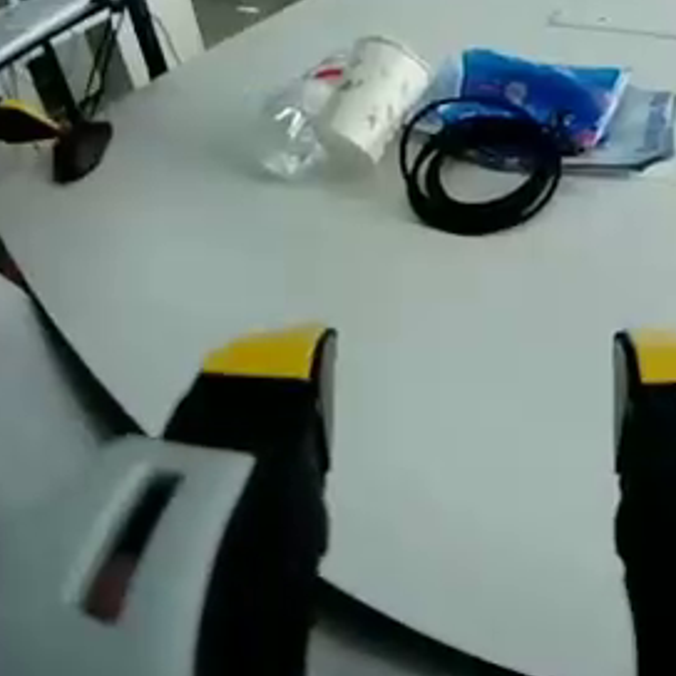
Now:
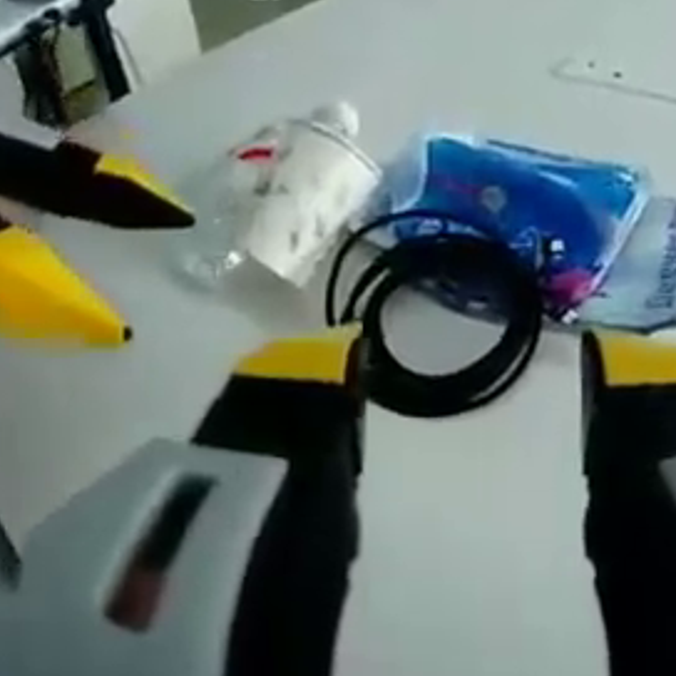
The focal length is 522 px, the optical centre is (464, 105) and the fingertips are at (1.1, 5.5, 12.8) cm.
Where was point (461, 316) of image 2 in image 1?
[498, 172]
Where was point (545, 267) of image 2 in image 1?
[559, 126]
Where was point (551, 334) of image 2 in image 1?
[570, 177]
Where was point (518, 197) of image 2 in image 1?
[534, 88]
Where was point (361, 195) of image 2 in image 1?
[417, 91]
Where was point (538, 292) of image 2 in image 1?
[555, 145]
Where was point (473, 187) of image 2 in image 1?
[500, 84]
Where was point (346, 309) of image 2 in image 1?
[413, 170]
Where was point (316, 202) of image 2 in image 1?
[387, 91]
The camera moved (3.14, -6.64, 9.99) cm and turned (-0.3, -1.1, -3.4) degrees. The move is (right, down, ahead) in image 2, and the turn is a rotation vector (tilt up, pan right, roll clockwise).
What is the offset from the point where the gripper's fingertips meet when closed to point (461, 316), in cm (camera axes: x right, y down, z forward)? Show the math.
Match in image 1: (498, 172)
Lens distortion: too large to triangulate
Depth by eye ≈ 26.7 cm
Right of the camera ≈ -0.2 cm
Down from the camera ≈ 11.5 cm
Offset = (right, down, depth) − fingertips = (-0.2, 11.5, 26.7) − (1.1, 5.5, 12.8) = (-1.3, 6.0, 13.9) cm
Between the fingers? no
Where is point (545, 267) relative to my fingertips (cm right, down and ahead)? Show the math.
Match in image 1: (559, 126)
Lens distortion: small
Without the rotation = (559, 126) rotated by (0.3, 1.1, 3.4) degrees = (568, 129)
Parallax in y = 129 − 267 = -138 px
Pixels from centre = 129 − 105 = 24 px
Depth = (focal length × move down − pixels from centre × move ahead) ÷ parallax = (522 × (-6.64) − 24 × 9.99) ÷ (-138) = (-3466.08 − 239.76) ÷ (-138) = -3705.84 ÷ (-138) = 26.9 cm
Right of the camera ≈ 4.3 cm
Down from the camera ≈ 8.7 cm
Offset = (right, down, depth) − fingertips = (4.3, 8.7, 26.9) − (1.1, 5.5, 12.8) = (3.2, 3.2, 14.1) cm
Between the fingers? no
